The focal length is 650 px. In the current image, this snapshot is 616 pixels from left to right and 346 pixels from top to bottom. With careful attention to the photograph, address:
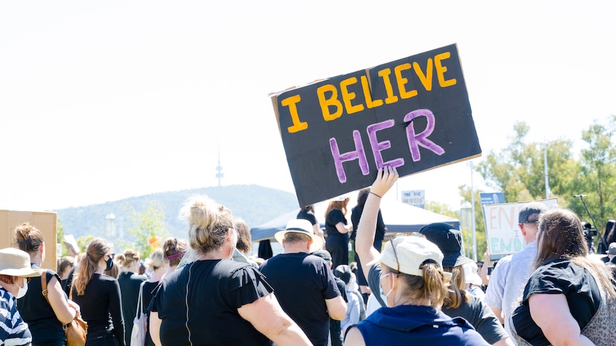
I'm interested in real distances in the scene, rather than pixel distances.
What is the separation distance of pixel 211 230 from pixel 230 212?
7.4 inches

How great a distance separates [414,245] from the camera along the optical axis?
2.68 metres

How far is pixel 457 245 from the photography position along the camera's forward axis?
3.64 meters

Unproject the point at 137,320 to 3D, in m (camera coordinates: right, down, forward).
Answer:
(-1.18, 1.02, 4.54)

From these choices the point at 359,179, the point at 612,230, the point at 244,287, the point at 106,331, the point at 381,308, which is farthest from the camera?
the point at 612,230

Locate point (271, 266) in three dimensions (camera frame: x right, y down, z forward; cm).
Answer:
(-29, 76, 532)

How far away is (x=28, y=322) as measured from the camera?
5.52 metres

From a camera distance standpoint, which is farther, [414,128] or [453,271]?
[414,128]

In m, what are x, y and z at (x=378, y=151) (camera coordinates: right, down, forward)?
(0.45, -0.14, 4.18)

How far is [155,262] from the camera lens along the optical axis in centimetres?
698

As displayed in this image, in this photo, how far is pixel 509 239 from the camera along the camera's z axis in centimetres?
1145

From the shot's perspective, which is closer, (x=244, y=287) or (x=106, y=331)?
(x=244, y=287)

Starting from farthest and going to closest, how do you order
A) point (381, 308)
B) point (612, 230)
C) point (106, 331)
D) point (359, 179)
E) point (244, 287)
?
point (612, 230) > point (106, 331) > point (359, 179) > point (244, 287) > point (381, 308)

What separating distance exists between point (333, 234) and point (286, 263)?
3.36 metres

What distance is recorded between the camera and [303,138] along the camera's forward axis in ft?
14.0

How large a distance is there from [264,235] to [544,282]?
391 inches

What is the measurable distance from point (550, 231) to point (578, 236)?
0.15m

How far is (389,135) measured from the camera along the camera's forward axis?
13.8ft

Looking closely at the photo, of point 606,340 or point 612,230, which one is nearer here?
point 606,340

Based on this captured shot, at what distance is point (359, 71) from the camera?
4305 mm

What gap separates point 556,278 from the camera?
3.31 meters

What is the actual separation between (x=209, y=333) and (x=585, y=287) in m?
1.91

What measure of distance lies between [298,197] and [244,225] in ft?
5.79
